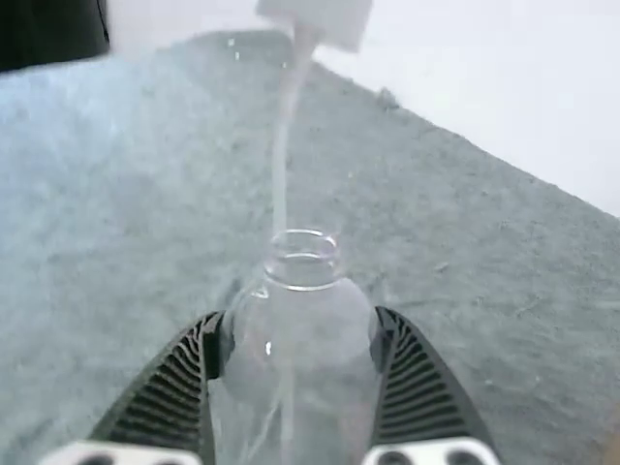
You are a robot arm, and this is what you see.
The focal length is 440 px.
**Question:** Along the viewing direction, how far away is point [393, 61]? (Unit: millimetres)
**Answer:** It's 467 millimetres away.

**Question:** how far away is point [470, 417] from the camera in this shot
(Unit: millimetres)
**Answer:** It's roughly 84 millimetres from the lens.

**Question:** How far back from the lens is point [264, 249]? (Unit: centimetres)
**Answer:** I'd estimate 30.8 centimetres.

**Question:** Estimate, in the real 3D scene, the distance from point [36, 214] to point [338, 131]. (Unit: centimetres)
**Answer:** I'd say 26.6 centimetres.

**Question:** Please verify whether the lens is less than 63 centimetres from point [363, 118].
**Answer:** Yes.

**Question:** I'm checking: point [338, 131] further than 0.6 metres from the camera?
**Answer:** No.

